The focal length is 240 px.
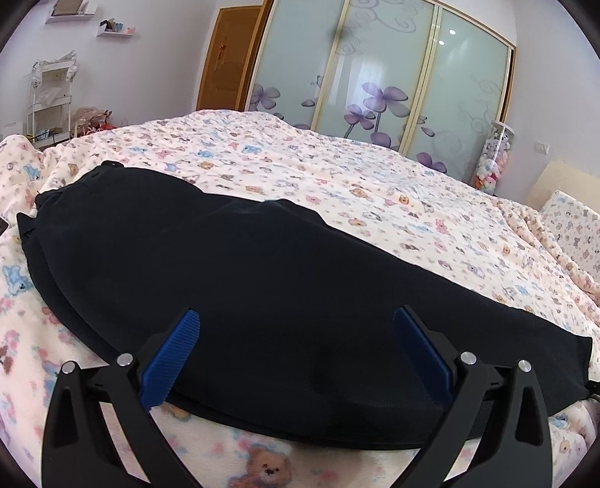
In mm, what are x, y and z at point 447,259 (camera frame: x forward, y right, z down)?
(320, 232, 25)

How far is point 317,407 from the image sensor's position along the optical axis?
0.108 m

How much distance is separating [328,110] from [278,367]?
223.4 cm

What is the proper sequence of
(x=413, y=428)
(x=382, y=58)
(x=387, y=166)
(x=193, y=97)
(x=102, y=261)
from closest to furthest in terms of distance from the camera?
(x=413, y=428) < (x=102, y=261) < (x=387, y=166) < (x=382, y=58) < (x=193, y=97)

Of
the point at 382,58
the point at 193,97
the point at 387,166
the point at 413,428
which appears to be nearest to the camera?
the point at 413,428

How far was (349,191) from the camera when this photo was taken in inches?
18.29

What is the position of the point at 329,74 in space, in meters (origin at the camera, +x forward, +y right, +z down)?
(1.745, 0.278, -1.550)

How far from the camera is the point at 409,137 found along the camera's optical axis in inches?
71.97

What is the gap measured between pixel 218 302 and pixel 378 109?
2205 mm

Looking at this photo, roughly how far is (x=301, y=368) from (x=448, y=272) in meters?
0.273

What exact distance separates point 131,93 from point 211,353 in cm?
277.3

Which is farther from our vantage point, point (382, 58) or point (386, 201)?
point (382, 58)

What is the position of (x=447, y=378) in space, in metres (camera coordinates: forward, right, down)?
(0.059, 0.051, 0.046)

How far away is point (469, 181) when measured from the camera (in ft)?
5.970

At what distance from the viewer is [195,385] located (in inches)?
4.01

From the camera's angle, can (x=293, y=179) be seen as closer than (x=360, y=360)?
No

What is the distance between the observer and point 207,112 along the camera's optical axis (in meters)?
0.761

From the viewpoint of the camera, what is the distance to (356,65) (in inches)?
64.57

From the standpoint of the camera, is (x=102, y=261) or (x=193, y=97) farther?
(x=193, y=97)

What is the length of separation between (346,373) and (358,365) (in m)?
0.010

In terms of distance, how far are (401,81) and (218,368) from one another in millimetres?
2335

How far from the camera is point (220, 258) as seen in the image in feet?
0.585

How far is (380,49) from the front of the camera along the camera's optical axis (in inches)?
58.67
